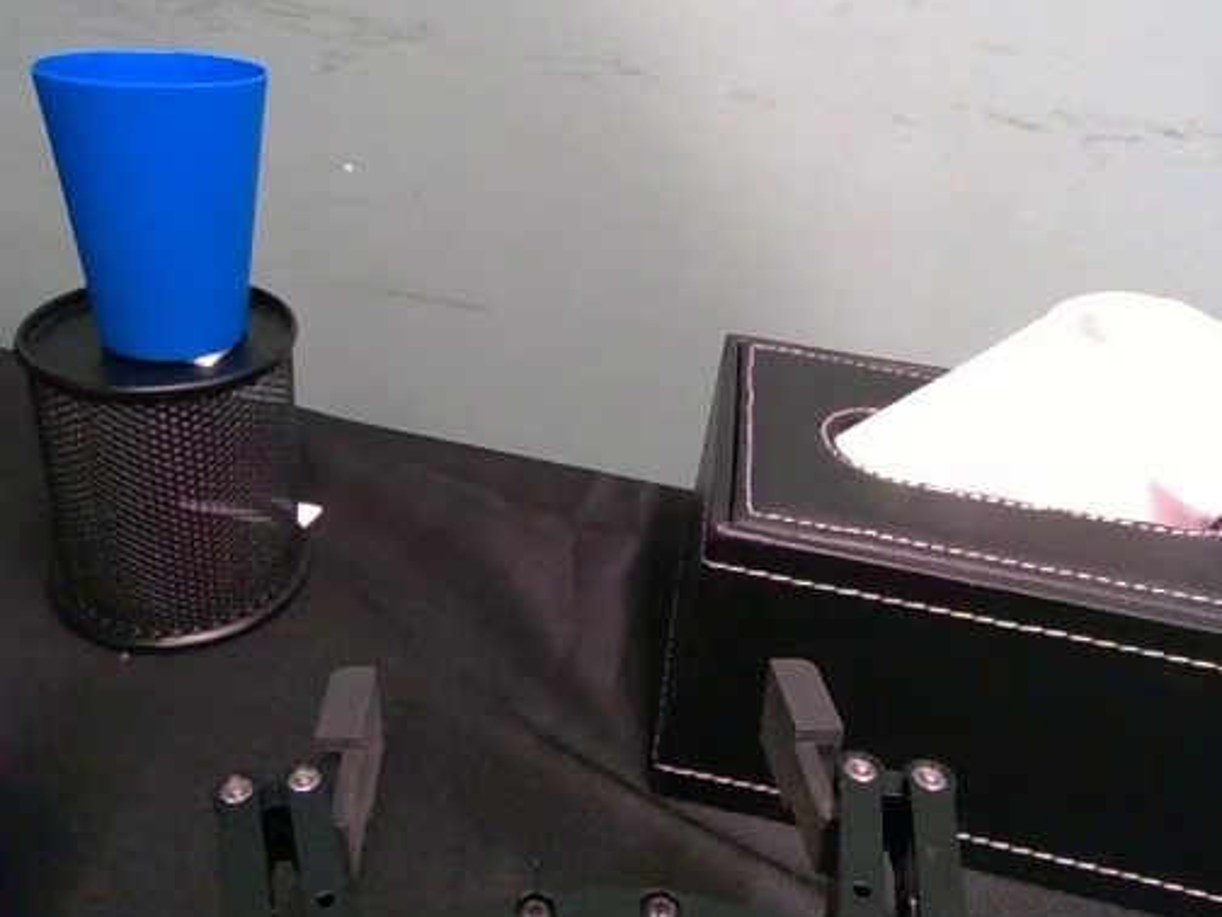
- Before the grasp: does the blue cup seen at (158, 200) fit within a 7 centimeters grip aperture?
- yes
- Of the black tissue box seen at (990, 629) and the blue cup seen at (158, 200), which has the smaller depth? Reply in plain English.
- In the depth comparison of the black tissue box seen at (990, 629) and the blue cup seen at (158, 200), the closer one is the black tissue box.
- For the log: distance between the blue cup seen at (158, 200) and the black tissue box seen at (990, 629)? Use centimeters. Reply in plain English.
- The straight-line distance between the blue cup seen at (158, 200) and the black tissue box seen at (990, 629) is 23.5 centimeters.
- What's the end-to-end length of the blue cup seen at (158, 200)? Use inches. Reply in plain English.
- Physically, the blue cup seen at (158, 200) is about 3.8 inches in length.
